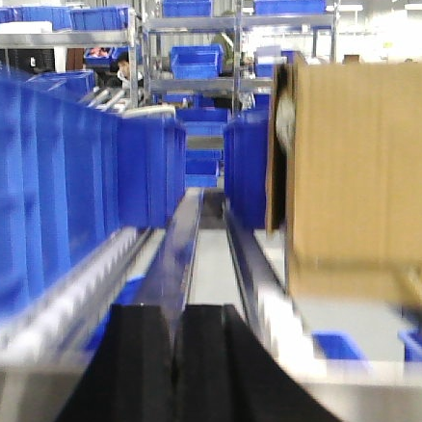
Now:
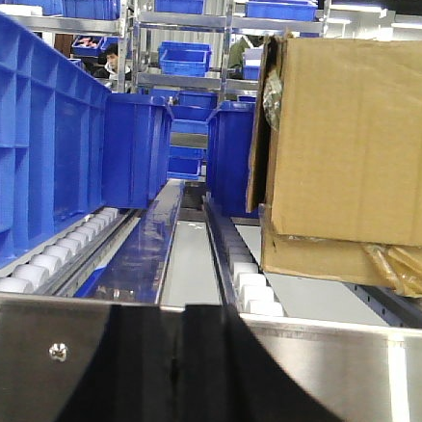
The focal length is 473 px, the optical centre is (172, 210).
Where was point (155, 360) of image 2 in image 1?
on the gripper
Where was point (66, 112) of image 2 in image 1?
[77, 146]
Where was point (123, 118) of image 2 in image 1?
[136, 140]
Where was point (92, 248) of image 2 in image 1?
[112, 275]
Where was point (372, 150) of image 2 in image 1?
[395, 171]
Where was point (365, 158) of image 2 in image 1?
[389, 180]
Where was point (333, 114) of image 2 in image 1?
[352, 136]
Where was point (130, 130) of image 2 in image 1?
[144, 151]
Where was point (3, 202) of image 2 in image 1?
[15, 256]
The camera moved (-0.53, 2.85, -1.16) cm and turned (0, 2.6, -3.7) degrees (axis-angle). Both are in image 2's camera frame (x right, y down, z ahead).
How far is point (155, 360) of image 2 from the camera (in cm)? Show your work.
Match in image 1: it moves with the camera, so can't triangulate
Estimated depth ≈ 8.9 cm
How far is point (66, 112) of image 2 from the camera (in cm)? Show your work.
Match in image 1: (77, 146)
Lens distortion: small
With the camera's turn undone = (77, 146) rotated by (0, -2.6, 3.7) degrees = (59, 139)
Shift in y = 139 - 112 = 27 px
Pixels from centre = 139 - 210 = -71 px
Depth = (focal length × move down - pixels from centre × move ahead) / shift = (473 × 2.85 - (-71) × (-1.16)) / 27 = (1348.05 - 82.36) / 27 = 1265.69 / 27 = 46.9 cm
